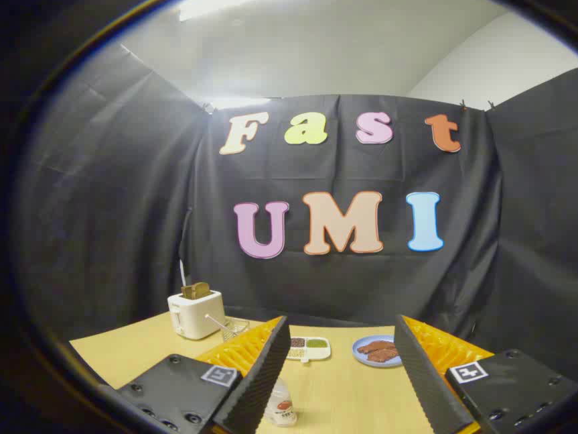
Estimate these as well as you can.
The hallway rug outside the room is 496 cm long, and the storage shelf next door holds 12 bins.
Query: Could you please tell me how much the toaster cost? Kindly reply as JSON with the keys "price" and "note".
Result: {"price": null, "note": "The price can't be determined from the photo."}
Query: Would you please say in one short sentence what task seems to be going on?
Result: It looks like a two-fingered gripper is being used for a food preparation task at a table.
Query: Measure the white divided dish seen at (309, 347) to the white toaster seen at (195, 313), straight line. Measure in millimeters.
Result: Around 395 mm.
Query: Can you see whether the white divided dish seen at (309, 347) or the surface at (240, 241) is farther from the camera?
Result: The surface at (240, 241).
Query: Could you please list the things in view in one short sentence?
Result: I can see a toaster with bread, a divided dish, a blue plate of brown food, a small whitish bottle, a table, gripper fingers, and colourful letters on a black curtain.
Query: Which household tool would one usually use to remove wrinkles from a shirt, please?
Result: A clothes iron
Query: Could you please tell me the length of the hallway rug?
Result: 496 cm
